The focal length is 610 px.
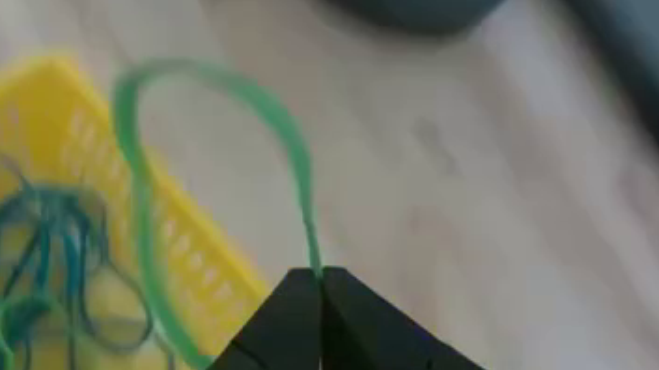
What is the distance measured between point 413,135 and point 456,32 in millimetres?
68

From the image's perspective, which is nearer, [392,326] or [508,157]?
[392,326]

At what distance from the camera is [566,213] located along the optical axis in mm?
338

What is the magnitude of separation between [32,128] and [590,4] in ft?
1.110

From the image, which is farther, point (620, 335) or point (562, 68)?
point (562, 68)

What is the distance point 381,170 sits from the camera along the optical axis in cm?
29.7

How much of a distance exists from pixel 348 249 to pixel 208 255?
9.1 centimetres

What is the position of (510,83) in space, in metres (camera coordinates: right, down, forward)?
(0.100, -0.057, 0.354)

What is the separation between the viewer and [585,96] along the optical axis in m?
0.376

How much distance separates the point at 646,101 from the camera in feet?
1.266

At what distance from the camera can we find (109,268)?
224 millimetres

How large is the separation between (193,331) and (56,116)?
9.4cm

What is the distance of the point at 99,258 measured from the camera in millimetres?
222

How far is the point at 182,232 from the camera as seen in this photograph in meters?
0.201

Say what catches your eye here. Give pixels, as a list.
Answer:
- green rubber band (221, 128)

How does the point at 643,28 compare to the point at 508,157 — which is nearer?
the point at 508,157

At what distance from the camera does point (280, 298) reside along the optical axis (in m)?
0.091

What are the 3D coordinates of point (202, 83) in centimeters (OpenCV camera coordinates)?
(-5.8, -4.6, 27.1)
